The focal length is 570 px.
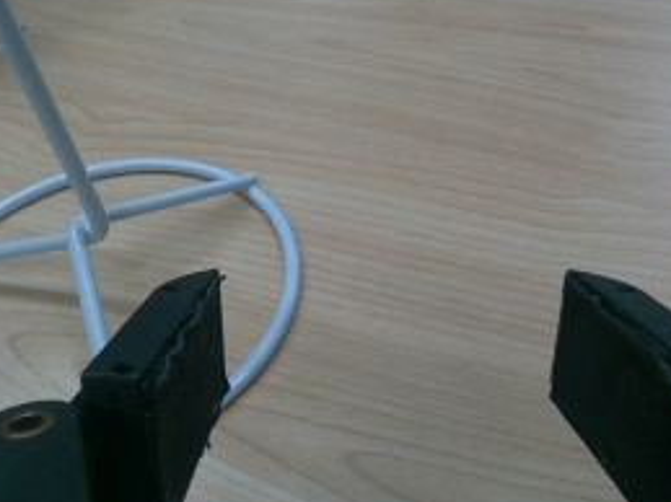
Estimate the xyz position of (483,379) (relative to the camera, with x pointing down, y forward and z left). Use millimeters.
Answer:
(38, 163, -43)

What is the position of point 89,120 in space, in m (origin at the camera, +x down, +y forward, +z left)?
(-0.062, 0.271, 0.117)

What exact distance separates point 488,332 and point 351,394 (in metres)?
0.048

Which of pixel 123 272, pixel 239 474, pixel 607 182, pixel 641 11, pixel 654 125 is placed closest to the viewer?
pixel 239 474

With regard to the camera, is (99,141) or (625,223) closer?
(625,223)

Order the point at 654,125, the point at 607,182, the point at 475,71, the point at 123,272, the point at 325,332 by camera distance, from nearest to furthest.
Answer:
the point at 325,332
the point at 123,272
the point at 607,182
the point at 654,125
the point at 475,71

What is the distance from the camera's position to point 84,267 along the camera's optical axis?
0.164m

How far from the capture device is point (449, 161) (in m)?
0.236

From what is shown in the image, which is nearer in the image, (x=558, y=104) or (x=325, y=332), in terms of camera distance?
(x=325, y=332)

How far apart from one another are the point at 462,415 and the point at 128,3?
341mm

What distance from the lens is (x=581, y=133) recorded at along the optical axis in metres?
0.246

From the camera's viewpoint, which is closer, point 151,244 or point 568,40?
point 151,244

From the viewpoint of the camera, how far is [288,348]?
174 millimetres

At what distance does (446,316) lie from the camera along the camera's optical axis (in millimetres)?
179

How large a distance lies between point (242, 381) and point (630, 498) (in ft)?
0.357

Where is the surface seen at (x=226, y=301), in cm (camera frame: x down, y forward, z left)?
(1.7, 18.8, 3.6)

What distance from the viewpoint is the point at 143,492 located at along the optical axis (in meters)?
0.070

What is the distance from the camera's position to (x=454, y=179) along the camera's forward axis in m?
0.227

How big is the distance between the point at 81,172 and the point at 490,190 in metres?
0.147

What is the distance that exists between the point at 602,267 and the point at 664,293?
0.067 feet

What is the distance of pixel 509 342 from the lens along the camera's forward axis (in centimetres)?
17.1

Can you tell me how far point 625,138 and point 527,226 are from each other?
0.249 feet

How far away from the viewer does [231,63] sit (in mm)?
304
